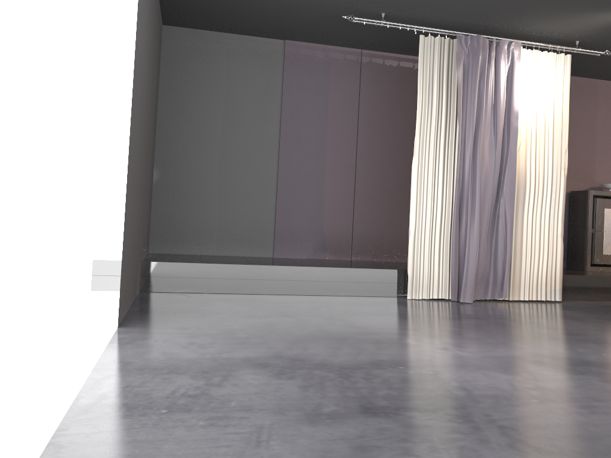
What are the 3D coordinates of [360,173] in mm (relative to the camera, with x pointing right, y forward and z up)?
(703, 6734, 378)

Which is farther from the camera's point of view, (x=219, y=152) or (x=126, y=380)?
(x=219, y=152)

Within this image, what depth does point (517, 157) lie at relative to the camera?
5901 mm

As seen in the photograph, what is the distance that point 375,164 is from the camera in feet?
22.2

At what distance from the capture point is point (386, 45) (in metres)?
6.57

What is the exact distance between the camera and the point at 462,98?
567 centimetres

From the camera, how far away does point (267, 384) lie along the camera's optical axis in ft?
8.30

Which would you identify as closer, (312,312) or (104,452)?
(104,452)

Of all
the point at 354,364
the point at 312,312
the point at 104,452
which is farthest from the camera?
the point at 312,312

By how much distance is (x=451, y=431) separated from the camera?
6.79ft

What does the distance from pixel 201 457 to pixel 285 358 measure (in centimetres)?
130

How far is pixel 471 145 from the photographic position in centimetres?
562

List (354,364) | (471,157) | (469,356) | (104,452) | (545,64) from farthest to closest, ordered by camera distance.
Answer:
(545,64), (471,157), (469,356), (354,364), (104,452)

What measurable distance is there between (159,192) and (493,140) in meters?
3.82

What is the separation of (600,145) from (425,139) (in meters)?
3.45

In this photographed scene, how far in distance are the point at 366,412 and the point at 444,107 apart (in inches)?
165

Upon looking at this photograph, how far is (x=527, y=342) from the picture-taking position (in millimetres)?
3794

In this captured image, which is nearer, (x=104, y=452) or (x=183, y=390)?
(x=104, y=452)

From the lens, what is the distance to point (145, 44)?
170 inches

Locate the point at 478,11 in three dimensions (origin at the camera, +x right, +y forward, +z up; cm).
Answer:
(176, 537, 195)

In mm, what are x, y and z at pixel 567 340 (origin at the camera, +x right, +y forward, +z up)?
(1946, 3931, -1022)

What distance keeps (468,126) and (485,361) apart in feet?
10.2

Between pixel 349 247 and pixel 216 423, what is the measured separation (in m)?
4.75
